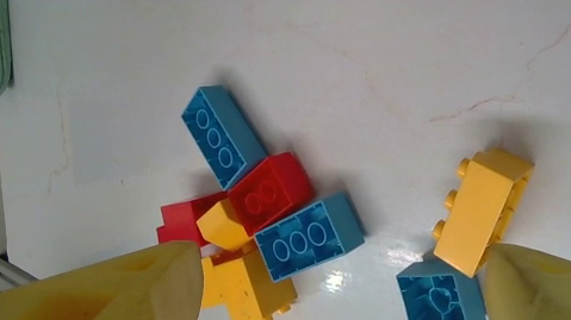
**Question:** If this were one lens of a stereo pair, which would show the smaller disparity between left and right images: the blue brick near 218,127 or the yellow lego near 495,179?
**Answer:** the blue brick

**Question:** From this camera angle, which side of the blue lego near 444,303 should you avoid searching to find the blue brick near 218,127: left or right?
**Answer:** right

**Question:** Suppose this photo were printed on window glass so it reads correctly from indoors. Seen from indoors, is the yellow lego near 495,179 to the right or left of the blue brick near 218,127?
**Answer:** right

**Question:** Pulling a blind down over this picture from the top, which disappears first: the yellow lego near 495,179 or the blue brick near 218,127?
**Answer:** the blue brick

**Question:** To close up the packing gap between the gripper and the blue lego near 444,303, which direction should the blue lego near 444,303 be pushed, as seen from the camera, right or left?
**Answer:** left

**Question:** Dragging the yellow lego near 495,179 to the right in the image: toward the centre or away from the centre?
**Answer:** away from the centre

